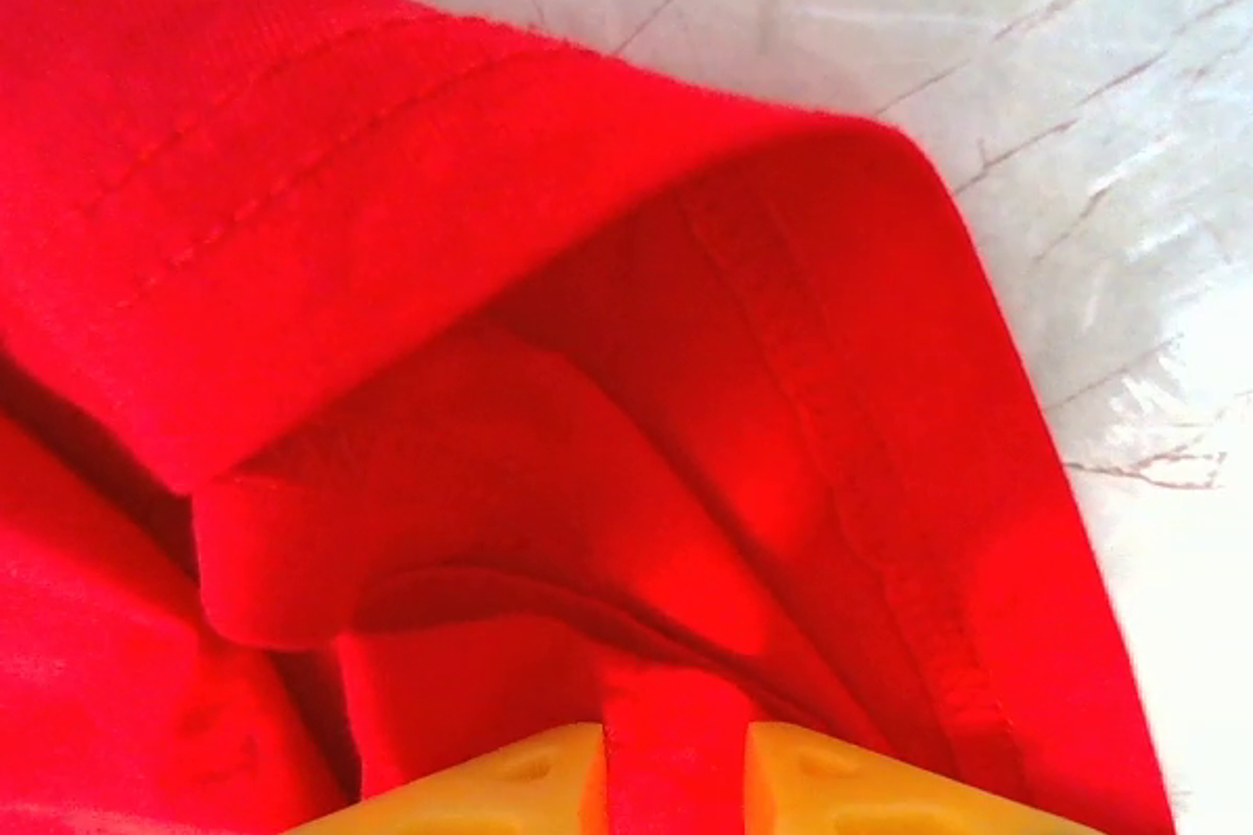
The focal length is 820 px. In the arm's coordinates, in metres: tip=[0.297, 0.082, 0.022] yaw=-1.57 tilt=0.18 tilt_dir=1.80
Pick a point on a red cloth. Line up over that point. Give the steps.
Red cloth: at (574, 384)
Going straight down, the gripper lands at: (672, 764)
Gap right in the picture ≈ -0.009 m
Gap up in the picture ≈ 0.044 m
Picture right, in the arm's axes = (cos(yaw), sin(yaw)) = (cos(-1.57), sin(-1.57)) = (0.001, -1.000)
Picture up, in the arm's axes = (-sin(yaw), cos(yaw)) = (1.000, 0.001)
Move = gap right × picture right + gap up × picture up = -0.009 × (0.001, -1.000) + 0.044 × (1.000, 0.001) = (0.044, 0.009) m
New position = tip + move = (0.297, 0.082) + (0.044, 0.009) = (0.341, 0.091) m
Distance to move = √(0.044² + 0.009²) = 0.045 m
Lined up to begin with (within 0.02 m)? 0.045 ≥ 0.02, so no
